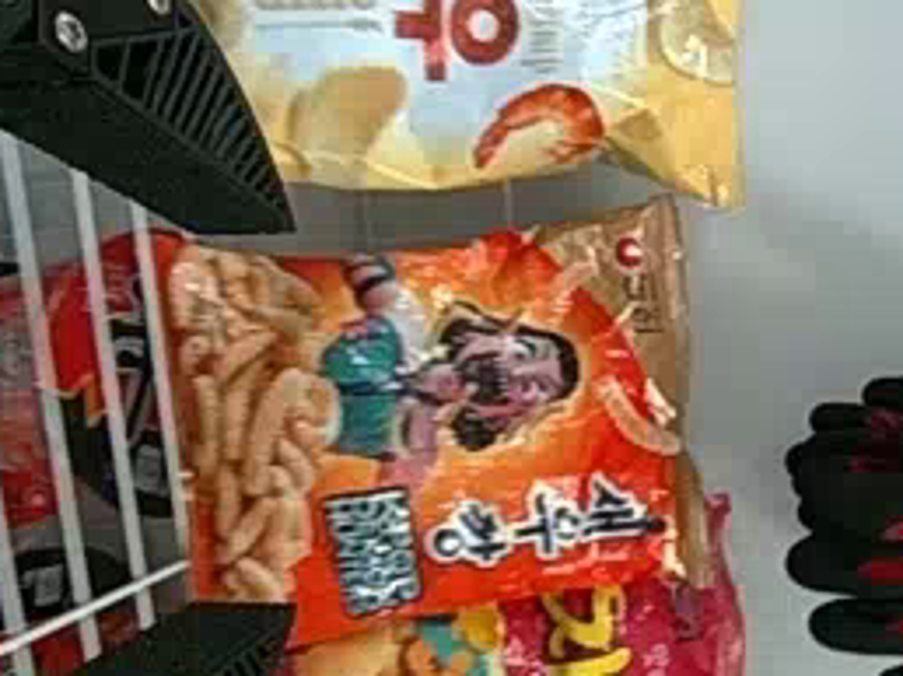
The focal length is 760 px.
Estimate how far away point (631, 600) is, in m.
0.35
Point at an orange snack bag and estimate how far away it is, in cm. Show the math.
Pixel: (428, 394)
Endpoints: (183, 445), (679, 407)
Apparent size = √((679 − 183)² + (445 − 407)²) = 497 px
True size ≈ 19.8 cm
Depth = focal length × true size / apparent size = 760 × 19.8 / 497 = 30.3 cm
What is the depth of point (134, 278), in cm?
32.1
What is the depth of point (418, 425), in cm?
29.7
